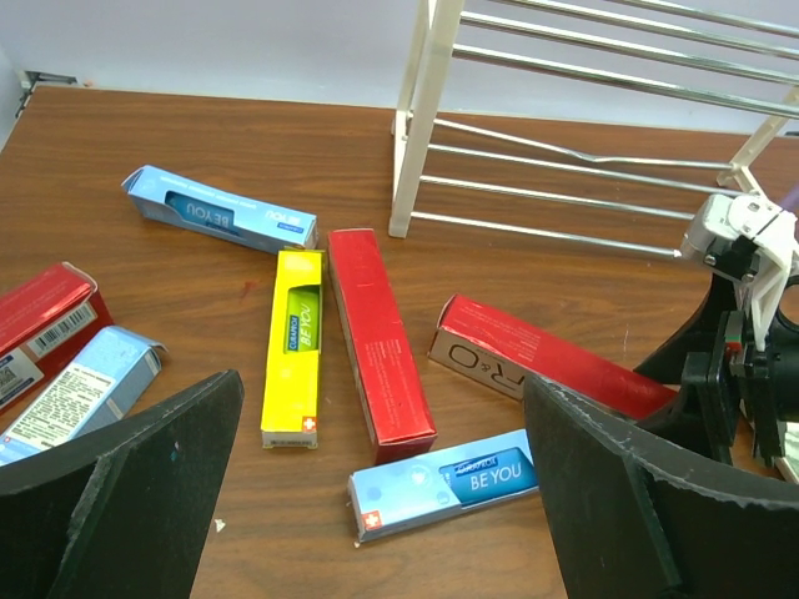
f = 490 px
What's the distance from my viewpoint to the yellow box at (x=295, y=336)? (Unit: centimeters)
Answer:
About 36.3 centimeters
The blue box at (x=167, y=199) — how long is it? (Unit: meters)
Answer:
About 0.175 meters
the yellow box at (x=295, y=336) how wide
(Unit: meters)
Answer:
About 0.036 meters
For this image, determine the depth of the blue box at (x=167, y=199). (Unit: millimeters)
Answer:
About 421 millimeters
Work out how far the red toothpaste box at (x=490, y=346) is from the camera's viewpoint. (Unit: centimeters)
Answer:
About 36.8 centimeters
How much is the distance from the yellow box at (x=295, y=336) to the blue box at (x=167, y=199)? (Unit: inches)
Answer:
About 7.1 inches
